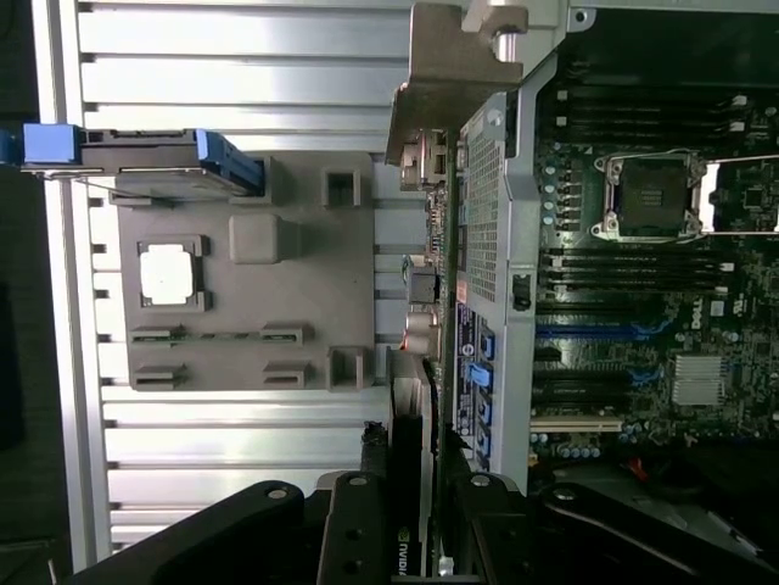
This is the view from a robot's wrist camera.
- Measure the width of the CPU socket at [653, 189] from the image. I need it in inches. Tell me briefly.
- That'd be about 3.2 inches.
- What distance is the CPU socket at [653, 189] from the camera at, in inches? Tell me briefly.
- It's about 15.9 inches away.
